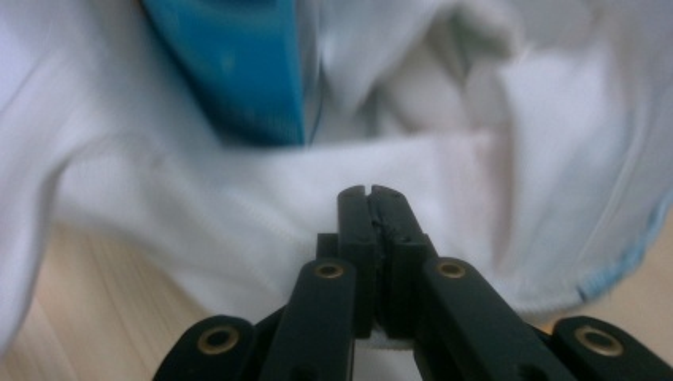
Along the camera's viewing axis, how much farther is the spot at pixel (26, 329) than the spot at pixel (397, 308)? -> It's 5.1 cm deeper.
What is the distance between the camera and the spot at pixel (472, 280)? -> Roughly 6.7 cm.
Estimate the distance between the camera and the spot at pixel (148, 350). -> 12.8 cm.
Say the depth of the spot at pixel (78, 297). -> I'd say 13.4 cm.
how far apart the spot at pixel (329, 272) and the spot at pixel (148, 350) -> Around 9.8 cm.
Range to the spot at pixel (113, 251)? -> The depth is 13.0 cm.
